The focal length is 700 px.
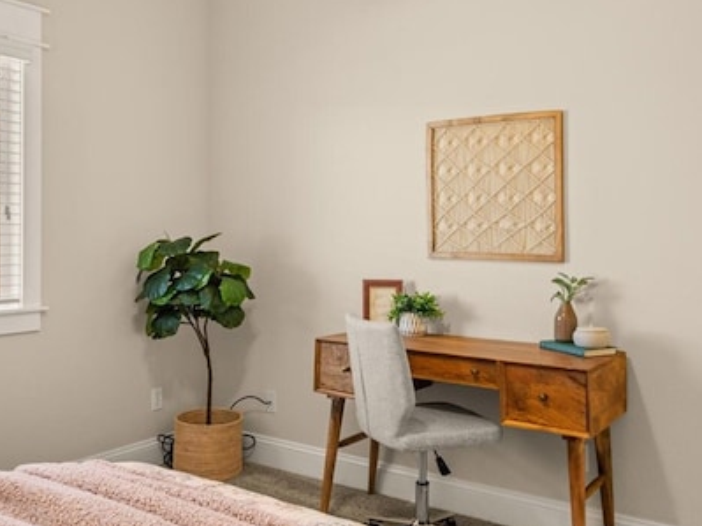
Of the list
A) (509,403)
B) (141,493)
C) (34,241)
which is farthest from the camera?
(34,241)

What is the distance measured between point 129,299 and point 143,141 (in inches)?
34.0

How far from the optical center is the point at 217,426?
143 inches

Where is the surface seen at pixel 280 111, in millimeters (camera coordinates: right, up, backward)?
(-391, 843, -3904)

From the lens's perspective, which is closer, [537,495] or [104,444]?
[537,495]

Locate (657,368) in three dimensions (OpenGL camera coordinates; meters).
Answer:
(1.22, -0.42, -2.78)

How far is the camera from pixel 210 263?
3.60 m

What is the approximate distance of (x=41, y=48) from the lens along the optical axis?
3.34 meters

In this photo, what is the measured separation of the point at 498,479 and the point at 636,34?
199 cm

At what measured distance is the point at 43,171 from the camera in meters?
3.38

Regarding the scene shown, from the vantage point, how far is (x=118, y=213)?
12.2ft

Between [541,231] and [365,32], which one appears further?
[365,32]

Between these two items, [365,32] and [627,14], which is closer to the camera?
[627,14]

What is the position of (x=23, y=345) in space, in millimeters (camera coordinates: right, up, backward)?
(-1533, -387, -3317)

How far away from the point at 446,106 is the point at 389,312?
1.01 metres

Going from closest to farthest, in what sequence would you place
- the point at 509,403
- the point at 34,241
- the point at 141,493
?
the point at 141,493, the point at 509,403, the point at 34,241

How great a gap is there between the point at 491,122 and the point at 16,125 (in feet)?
7.22

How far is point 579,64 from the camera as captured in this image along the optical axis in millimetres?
2924

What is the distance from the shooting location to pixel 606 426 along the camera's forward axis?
8.49ft

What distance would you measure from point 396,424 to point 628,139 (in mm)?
1469

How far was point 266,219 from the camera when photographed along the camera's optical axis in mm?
3973

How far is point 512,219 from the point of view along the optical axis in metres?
3.09

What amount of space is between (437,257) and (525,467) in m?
1.01
